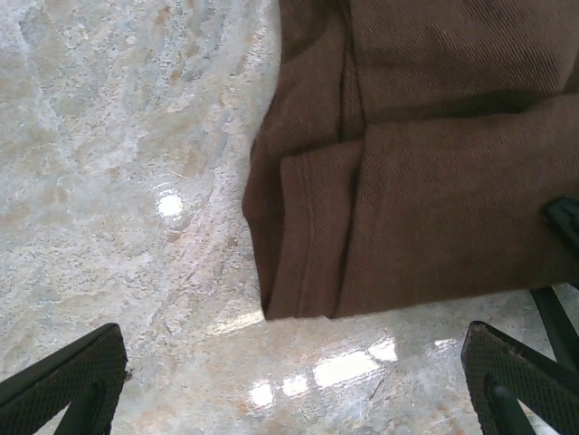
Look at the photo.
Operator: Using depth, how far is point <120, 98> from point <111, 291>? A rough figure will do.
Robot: About 11 centimetres.
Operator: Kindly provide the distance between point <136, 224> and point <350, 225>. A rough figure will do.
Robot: About 12 centimetres.
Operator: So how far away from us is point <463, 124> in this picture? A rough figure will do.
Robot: About 18 centimetres.
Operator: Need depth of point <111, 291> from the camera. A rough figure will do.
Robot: About 21 centimetres.
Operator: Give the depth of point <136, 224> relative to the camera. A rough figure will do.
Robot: About 21 centimetres.
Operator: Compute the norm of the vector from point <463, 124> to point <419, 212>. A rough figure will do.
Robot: About 5 centimetres.
